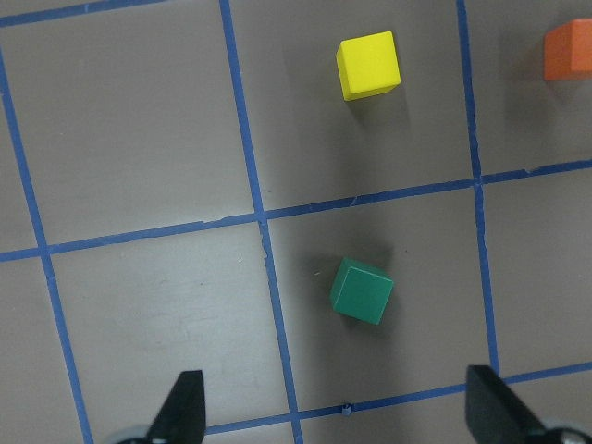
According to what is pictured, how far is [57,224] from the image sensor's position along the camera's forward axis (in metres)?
0.466

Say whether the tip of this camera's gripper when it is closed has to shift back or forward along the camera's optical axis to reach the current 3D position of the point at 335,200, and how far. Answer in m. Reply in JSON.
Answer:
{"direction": "forward", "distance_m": 0.313}

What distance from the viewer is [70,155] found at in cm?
45.7

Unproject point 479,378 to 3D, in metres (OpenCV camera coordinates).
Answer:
(0.056, 0.050, 0.134)

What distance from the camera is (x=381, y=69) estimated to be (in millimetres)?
409

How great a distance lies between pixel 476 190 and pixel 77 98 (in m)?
0.443

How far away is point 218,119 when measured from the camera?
458 mm

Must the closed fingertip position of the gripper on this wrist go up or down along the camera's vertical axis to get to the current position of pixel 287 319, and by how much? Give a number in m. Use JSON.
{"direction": "down", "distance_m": 0.054}

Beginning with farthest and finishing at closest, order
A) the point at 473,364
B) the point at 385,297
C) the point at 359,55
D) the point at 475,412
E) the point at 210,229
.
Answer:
the point at 473,364 > the point at 210,229 > the point at 385,297 > the point at 359,55 > the point at 475,412

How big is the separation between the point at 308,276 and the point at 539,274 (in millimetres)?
267

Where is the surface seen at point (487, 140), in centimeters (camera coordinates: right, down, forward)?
(20.7, -8.9, 47.0)

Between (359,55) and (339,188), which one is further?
(339,188)

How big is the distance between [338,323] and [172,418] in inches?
15.32

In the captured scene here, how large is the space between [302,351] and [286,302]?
0.206ft

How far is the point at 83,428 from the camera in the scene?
1.633 ft

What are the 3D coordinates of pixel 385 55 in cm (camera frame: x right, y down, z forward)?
(8.1, -15.7, 40.7)

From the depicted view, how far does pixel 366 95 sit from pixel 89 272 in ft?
1.177

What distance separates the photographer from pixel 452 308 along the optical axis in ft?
1.620

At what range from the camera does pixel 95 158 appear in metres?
0.459

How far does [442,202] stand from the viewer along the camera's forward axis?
0.478 metres

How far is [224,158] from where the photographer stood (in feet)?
1.521

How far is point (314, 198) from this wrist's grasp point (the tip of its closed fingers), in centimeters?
32.3

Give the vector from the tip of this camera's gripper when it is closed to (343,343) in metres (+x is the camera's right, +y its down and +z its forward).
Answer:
(0.039, 0.083, 0.334)

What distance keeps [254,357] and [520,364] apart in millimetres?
313

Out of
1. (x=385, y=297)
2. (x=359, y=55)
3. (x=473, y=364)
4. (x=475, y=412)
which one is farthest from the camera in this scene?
(x=473, y=364)

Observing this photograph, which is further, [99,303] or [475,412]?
[99,303]
